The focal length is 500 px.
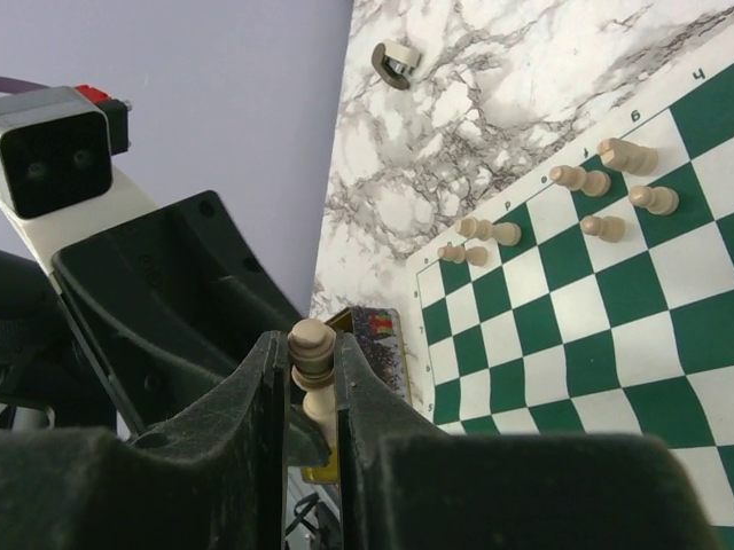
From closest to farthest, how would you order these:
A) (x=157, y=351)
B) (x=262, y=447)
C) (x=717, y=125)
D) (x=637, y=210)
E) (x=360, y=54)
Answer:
1. (x=262, y=447)
2. (x=157, y=351)
3. (x=717, y=125)
4. (x=637, y=210)
5. (x=360, y=54)

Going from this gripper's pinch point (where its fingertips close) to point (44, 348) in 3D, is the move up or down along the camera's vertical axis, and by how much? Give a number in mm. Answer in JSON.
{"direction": "down", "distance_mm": 21}

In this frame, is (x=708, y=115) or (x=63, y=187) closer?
(x=63, y=187)

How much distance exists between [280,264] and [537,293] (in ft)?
1.538

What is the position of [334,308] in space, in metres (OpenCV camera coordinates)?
(-0.045, 0.045, 0.663)

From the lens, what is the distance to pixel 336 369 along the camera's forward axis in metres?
0.109

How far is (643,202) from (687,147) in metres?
0.041

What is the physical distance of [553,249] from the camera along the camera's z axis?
1.182 feet

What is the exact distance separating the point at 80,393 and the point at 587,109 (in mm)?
370

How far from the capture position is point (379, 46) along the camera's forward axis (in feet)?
1.843

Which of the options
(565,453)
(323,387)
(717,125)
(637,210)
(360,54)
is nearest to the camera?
(565,453)

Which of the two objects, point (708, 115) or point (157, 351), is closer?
point (157, 351)

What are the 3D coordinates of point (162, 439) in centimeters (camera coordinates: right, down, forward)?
(-2.9, 2.4, 6.9)

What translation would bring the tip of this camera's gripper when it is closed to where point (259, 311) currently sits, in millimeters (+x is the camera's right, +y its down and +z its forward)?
(-26, -6, 47)

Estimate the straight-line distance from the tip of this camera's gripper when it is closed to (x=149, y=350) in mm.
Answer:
66

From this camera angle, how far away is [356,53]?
0.668m

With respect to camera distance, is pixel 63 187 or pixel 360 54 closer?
pixel 63 187

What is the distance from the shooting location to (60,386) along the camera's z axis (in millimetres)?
269

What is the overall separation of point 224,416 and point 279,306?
11.8cm

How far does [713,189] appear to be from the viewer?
0.273 m

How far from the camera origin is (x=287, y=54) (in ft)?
2.338

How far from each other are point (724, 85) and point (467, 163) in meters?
0.204

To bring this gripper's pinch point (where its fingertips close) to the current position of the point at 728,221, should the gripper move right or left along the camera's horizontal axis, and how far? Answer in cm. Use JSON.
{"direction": "right", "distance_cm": 20.1}

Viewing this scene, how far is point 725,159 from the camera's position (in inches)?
10.64

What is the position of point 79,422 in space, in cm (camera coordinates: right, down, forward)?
(-16.5, 8.5, 27.2)

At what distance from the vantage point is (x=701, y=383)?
0.888 ft

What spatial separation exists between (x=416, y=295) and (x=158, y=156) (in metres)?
0.408
